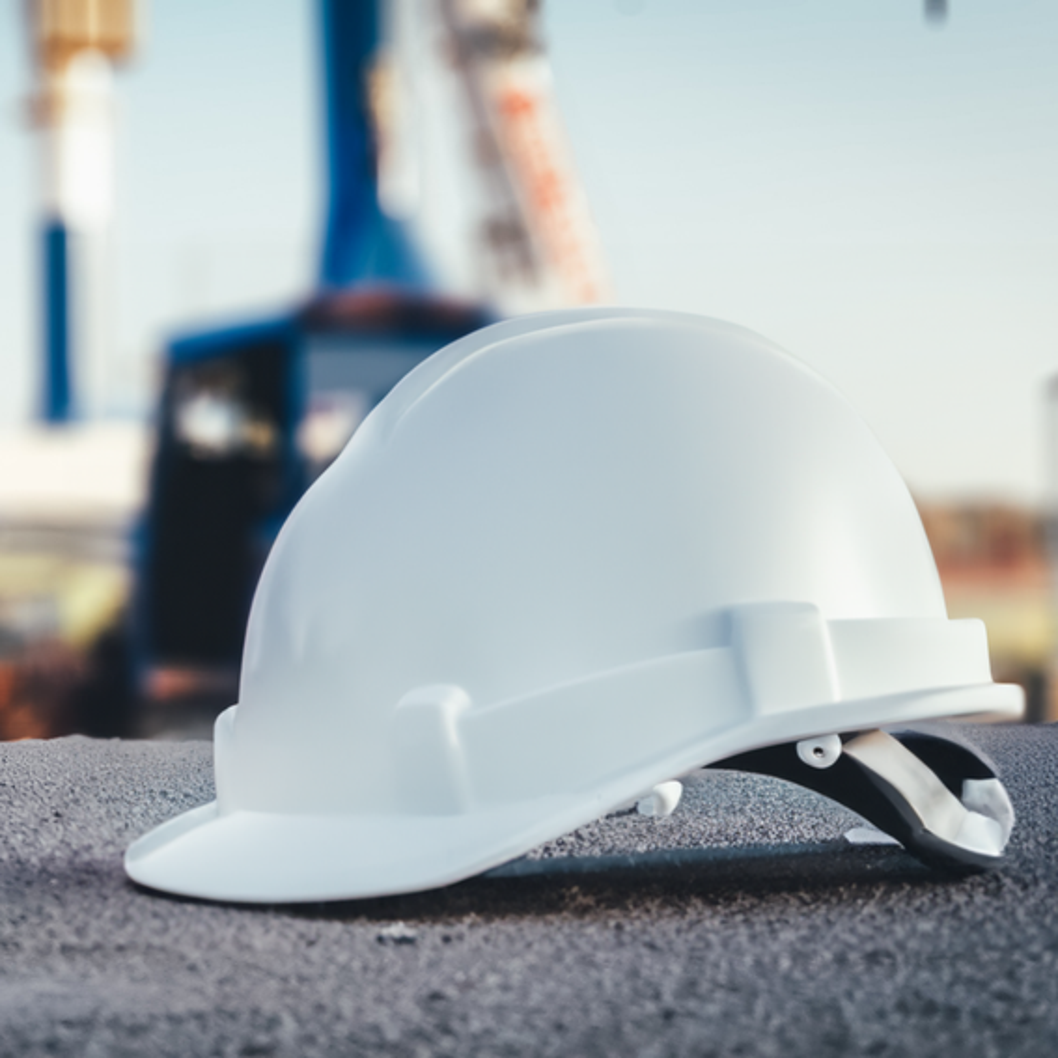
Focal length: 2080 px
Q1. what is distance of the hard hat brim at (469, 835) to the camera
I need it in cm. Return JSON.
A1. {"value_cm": 61.6}

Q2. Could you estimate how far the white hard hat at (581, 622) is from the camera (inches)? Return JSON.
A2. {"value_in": 24.8}

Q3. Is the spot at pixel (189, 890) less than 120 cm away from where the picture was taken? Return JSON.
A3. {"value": true}

